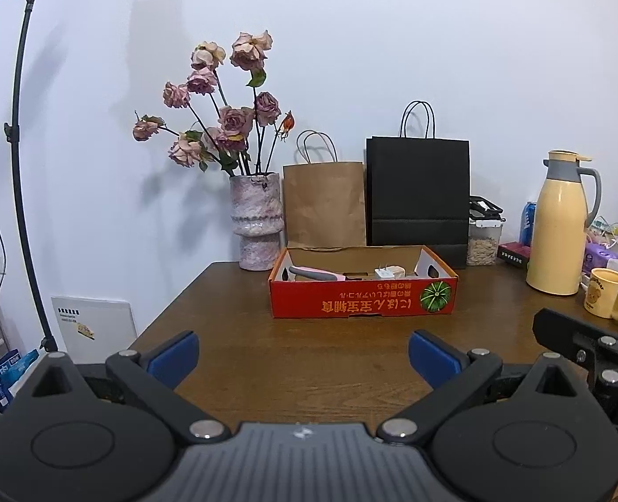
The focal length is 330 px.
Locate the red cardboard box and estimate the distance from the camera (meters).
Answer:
(363, 301), 0.545 meters

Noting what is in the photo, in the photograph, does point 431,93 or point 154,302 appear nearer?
point 431,93

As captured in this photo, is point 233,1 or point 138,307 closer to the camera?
point 233,1

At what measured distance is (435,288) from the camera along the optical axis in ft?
1.749

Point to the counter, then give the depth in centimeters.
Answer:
(227, 310), 59.8 centimeters

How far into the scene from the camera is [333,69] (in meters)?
0.780

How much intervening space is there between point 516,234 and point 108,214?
1286mm

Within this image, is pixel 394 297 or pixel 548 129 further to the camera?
pixel 548 129

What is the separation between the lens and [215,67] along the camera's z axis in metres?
0.617

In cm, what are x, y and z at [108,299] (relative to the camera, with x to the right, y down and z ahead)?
(-70.6, 17.0, 100.0)

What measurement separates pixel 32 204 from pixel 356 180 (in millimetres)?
1179

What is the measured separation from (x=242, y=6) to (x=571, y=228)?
1.000 metres

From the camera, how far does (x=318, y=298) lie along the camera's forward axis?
0.547 m

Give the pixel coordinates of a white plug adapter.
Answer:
(383,273)

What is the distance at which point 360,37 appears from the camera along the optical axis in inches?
29.49

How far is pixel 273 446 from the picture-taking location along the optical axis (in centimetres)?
5.4

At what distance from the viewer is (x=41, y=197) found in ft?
2.994

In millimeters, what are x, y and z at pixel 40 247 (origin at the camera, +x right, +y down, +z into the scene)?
(-1039, -15, 964)

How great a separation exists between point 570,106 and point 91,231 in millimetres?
1652

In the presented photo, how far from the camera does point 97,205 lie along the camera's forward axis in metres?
0.912
